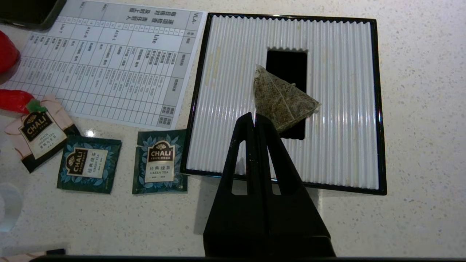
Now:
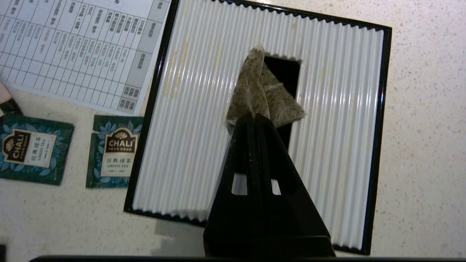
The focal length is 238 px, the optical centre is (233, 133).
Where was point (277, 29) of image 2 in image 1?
[286, 31]
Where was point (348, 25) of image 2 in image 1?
[341, 22]
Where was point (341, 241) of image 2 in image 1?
[360, 186]
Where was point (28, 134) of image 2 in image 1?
[86, 151]
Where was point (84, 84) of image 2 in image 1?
[129, 107]
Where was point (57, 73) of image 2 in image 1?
[108, 101]
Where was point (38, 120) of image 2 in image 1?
[93, 139]
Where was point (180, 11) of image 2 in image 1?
[212, 28]
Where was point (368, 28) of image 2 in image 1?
[357, 22]
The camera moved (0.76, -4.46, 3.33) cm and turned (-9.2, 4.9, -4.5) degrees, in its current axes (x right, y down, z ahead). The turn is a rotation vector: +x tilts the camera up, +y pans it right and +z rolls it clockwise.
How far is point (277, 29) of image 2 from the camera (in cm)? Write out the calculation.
In image 1: (286, 31)
Lens distortion: small
Without the rotation = (286, 31) rotated by (9.2, -4.9, 4.5) degrees = (278, -11)
Parallax in y = -11 - 29 = -40 px
Pixels from centre = -11 - 133 = -144 px
Depth = (focal length · move down - pixels from centre · move ahead) / parallax = (238 · (-4.46) - (-144) · 3.33) / (-40) = (-1061.48 - (-479.52)) / (-40) = -581.96 / (-40) = 14.5 cm
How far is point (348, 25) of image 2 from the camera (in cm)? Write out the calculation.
In image 1: (341, 22)
Lens distortion: small
Without the rotation = (341, 22) rotated by (9.2, -4.9, 4.5) degrees = (336, -14)
Parallax in y = -14 - 25 = -39 px
Pixels from centre = -14 - 133 = -147 px
Depth = (focal length · move down - pixels from centre · move ahead) / parallax = (238 · (-4.46) - (-147) · 3.33) / (-39) = (-1061.48 - (-489.51)) / (-39) = -571.97 / (-39) = 14.7 cm
